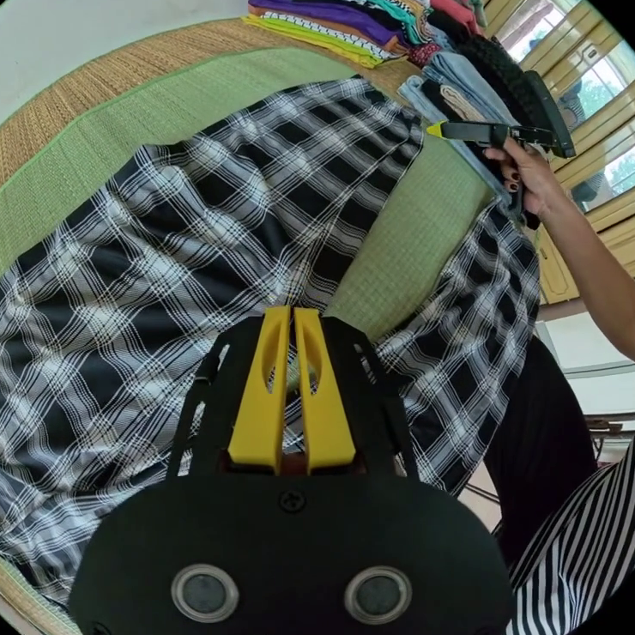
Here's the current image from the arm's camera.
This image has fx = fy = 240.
Query: What's the camera-distance offset of the spot at pixel (261, 188) beyond the pants at (160, 269) in mm? Digits only. Answer "can't see it" if you can't see it.
Result: 40
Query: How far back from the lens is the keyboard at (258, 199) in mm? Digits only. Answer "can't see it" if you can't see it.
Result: can't see it
Query: between the spot at pixel (136, 239) and the spot at pixel (322, 222) which is further from camera
Result: spot at pixel (322, 222)
Query: depth of the spot at pixel (474, 393)
Measure in mm. Digits only.
Result: 232
